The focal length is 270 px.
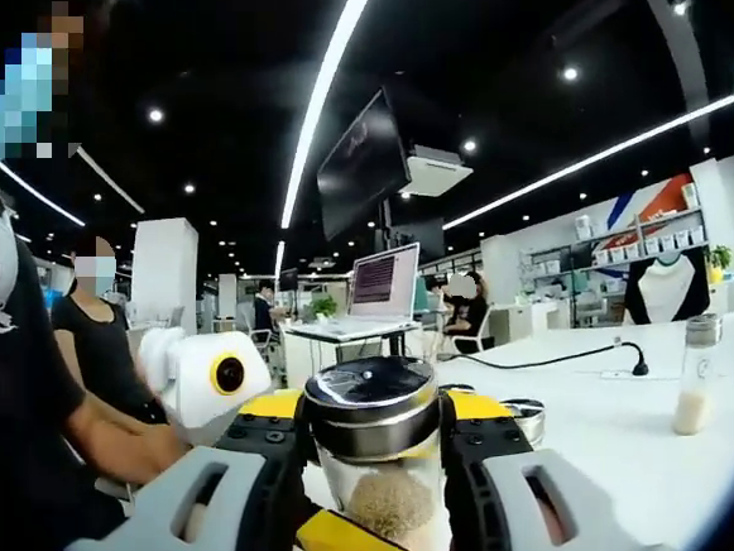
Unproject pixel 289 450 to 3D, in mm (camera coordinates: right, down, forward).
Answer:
(-22, 49, 61)

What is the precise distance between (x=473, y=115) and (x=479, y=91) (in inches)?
15.66

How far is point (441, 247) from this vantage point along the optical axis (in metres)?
1.954

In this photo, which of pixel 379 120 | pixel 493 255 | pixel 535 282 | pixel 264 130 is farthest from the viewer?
pixel 493 255

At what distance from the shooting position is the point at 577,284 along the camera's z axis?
276.8 centimetres

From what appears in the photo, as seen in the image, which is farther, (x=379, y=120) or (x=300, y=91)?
(x=300, y=91)

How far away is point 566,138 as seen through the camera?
2.531m

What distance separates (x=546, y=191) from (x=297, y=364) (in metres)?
5.005

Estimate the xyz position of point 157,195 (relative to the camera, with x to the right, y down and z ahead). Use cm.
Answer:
(-365.6, -137.9, 341.9)

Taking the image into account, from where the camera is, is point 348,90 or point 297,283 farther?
point 297,283

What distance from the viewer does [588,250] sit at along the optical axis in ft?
8.620

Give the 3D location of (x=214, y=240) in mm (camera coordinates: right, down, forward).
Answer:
(-3735, -840, 5723)

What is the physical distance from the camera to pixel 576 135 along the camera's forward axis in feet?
7.909

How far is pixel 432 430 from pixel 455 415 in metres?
0.013

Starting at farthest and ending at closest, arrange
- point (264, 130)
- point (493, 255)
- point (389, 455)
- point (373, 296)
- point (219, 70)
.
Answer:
point (493, 255)
point (264, 130)
point (219, 70)
point (373, 296)
point (389, 455)

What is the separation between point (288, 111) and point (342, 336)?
2.708m

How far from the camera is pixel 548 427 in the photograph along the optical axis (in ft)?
0.760

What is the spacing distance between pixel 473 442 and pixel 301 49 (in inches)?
101.02

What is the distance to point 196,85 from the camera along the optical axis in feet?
5.547

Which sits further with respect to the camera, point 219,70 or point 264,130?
point 264,130

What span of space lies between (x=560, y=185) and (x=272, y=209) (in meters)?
5.396

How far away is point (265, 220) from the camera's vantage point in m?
5.099

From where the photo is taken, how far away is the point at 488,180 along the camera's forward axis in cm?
389.8
